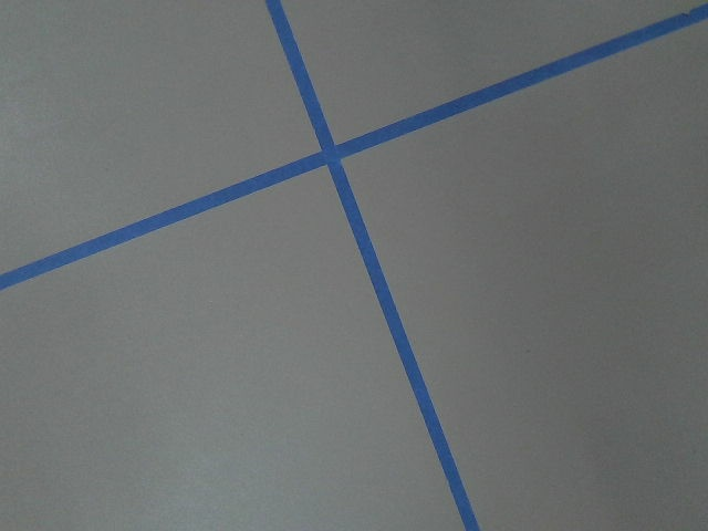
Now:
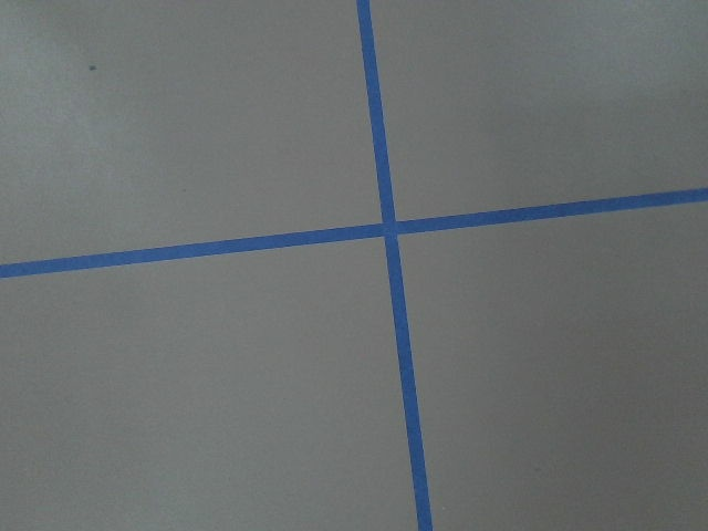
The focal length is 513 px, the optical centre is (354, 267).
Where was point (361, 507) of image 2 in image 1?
[371, 427]
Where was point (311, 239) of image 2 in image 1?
[253, 186]
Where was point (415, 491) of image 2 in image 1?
[418, 400]
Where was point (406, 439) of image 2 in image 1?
[398, 356]
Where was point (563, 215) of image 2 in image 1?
[505, 93]
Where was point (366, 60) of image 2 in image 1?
out of view
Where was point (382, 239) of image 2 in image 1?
[326, 168]
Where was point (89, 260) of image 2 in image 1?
[36, 266]
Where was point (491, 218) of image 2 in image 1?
[432, 116]
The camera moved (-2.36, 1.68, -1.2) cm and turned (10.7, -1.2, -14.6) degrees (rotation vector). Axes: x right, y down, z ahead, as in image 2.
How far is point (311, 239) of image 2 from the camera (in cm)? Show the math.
In image 1: (253, 186)
Lens distortion: small
With the camera's turn undone = (253, 186) rotated by (-10.7, 1.2, 14.6) degrees = (277, 261)
Shift in x = 277 - 311 = -34 px
Pixels from centre = 277 - 354 = -77 px
Depth = (focal length * move right - pixels from centre * move ahead) / shift = (513 * (-2.36) - (-77) * (-1.2)) / (-34) = (-1210.68 - 92.4) / (-34) = -1303.08 / (-34) = 38.3 cm
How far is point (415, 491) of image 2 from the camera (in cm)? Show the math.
In image 1: (418, 400)
Lens distortion: small
With the camera's turn undone = (418, 400) rotated by (-10.7, 1.2, 14.6) degrees = (383, 523)
Shift in x = 383 - 415 = -32 px
Pixels from centre = 383 - 354 = 29 px
Depth = (focal length * move right - pixels from centre * move ahead) / shift = (513 * (-2.36) - 29 * (-1.2)) / (-32) = (-1210.68 - (-34.8)) / (-32) = -1175.88 / (-32) = 36.7 cm
